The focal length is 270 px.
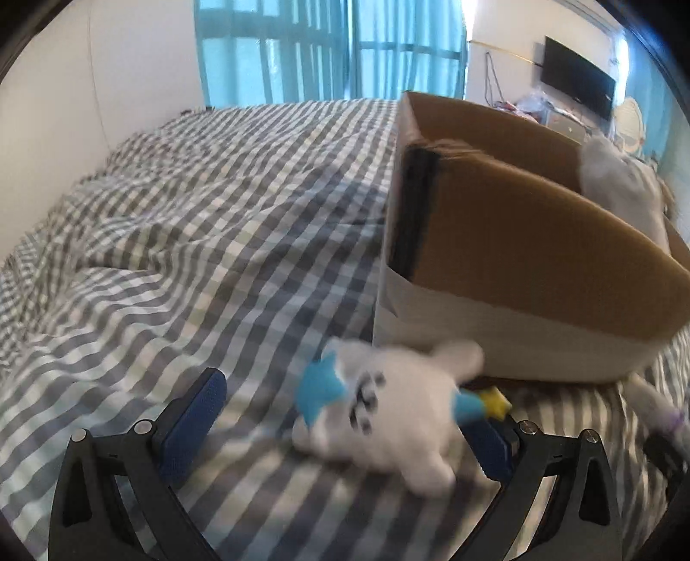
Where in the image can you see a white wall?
[108,86]

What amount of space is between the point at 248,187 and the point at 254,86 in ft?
3.043

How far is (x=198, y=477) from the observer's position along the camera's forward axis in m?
0.078

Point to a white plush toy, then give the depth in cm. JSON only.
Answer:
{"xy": [388, 409], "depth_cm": 7.3}

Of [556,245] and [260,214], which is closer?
[556,245]

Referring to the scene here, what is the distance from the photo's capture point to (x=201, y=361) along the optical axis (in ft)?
0.419

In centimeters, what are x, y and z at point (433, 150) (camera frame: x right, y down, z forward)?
(2.2, -3.2, 4.9)

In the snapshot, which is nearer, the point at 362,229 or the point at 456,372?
the point at 456,372

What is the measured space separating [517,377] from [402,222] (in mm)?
96

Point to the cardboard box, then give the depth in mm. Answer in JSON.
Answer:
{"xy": [517, 241], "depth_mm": 55}

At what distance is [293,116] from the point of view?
0.418 meters

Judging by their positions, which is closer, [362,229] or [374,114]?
[362,229]

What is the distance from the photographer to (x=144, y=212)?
0.223m

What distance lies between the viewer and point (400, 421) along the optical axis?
0.233 feet

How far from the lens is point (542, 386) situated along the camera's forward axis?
10.9cm

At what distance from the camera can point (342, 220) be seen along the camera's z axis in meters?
0.193

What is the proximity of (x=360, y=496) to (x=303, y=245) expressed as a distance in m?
0.148

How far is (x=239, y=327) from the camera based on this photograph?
14.2cm

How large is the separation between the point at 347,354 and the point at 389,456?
4.0 centimetres

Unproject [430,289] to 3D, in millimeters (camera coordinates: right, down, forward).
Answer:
(28, -2, 75)
